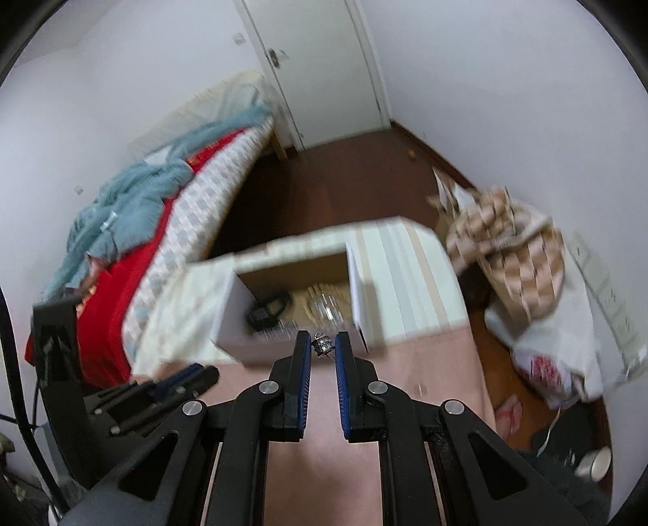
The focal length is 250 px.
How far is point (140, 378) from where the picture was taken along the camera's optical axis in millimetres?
340

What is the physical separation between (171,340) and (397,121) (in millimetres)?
2224

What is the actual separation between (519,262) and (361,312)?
1.831 ft

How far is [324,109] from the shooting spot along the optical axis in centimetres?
184.5

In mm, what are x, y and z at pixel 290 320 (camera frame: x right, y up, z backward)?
(-45, -65, -348)

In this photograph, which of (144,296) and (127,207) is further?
(127,207)

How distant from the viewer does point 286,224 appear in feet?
4.362

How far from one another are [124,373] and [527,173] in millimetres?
1276

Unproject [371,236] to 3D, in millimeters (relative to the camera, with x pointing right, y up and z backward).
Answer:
(80, 63, -404)

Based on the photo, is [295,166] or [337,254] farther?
[295,166]

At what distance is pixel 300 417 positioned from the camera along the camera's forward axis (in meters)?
0.067

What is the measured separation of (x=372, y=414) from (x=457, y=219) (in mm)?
761

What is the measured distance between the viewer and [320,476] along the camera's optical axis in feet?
0.657

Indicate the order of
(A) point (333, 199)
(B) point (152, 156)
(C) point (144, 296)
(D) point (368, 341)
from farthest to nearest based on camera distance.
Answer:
(B) point (152, 156) → (A) point (333, 199) → (C) point (144, 296) → (D) point (368, 341)

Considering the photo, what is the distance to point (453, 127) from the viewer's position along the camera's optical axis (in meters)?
0.956

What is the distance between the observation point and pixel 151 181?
0.830 metres

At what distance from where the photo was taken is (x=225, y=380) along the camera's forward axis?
31.0cm
